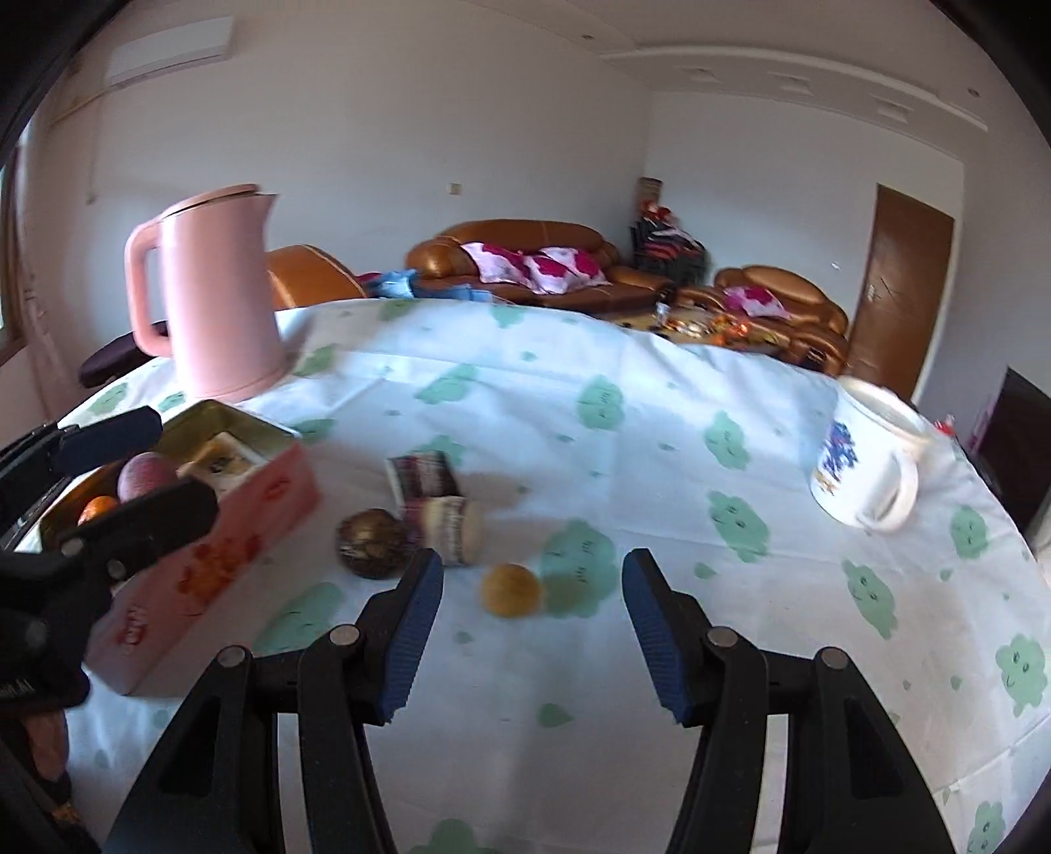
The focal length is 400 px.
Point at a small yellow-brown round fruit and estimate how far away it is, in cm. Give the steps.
Pixel: (512, 591)
Opposite edges: (481, 590), (542, 590)
Span in pixels = 542 - 481 = 61 px
Actual span: about 2.9 cm
Depth = focal length * actual span / span in pixels = 400 * 2.9 / 61 = 19.0 cm
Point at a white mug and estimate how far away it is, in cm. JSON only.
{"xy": [866, 475], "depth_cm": 22.3}
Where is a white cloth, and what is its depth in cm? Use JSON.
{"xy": [534, 734], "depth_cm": 13.5}
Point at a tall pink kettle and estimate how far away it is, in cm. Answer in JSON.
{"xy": [224, 342], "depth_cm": 31.4}
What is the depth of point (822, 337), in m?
2.475
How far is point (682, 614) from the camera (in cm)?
8.2
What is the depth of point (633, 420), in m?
0.354
